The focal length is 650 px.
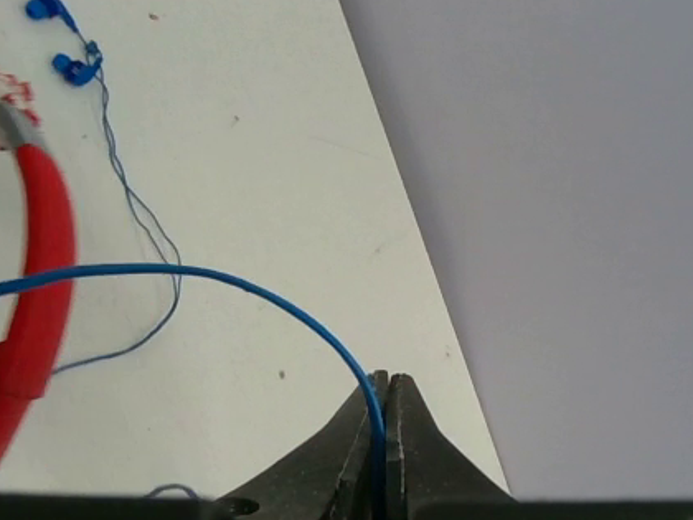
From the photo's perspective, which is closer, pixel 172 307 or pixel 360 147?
pixel 172 307

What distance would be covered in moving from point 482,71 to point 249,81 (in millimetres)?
199

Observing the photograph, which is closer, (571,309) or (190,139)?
(190,139)

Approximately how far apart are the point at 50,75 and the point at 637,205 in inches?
17.18

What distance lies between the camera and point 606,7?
1.585 ft

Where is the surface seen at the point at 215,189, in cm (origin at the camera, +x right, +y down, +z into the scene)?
(-9.9, -5.3, 51.5)

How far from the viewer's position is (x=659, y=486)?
56.0 cm

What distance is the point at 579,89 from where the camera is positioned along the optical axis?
1.689 feet

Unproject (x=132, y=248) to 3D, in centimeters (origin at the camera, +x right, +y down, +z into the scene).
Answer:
(-14.5, -0.7, 46.1)

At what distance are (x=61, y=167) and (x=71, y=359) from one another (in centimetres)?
12.4

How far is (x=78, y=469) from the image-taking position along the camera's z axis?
16.03 inches

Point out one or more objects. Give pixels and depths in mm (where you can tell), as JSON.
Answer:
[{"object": "thin blue cable", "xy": [220, 274]}, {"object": "table", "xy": [414, 258], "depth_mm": 649}, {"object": "red headband", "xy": [43, 223], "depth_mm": 178}]

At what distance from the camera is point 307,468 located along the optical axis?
0.087m

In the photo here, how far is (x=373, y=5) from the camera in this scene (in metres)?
0.631

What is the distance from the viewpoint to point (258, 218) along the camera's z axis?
0.534 metres

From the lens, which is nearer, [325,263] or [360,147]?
[325,263]

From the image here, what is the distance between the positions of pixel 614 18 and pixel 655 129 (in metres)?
0.088

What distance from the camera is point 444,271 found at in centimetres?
66.4
